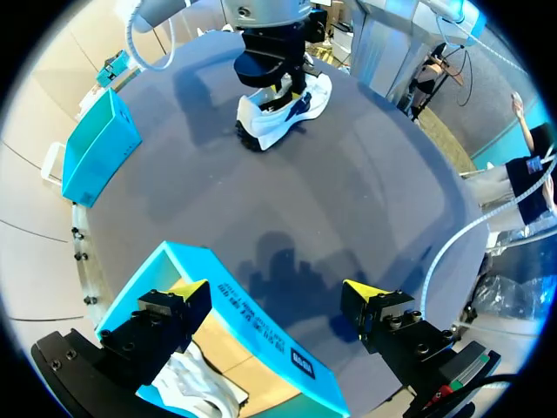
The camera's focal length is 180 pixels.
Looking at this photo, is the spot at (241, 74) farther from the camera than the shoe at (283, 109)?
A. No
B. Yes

A.

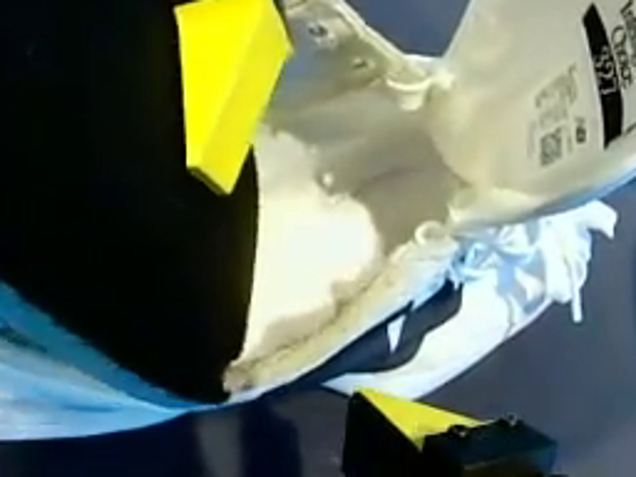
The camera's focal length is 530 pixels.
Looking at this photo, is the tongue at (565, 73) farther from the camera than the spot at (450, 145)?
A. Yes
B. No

B.

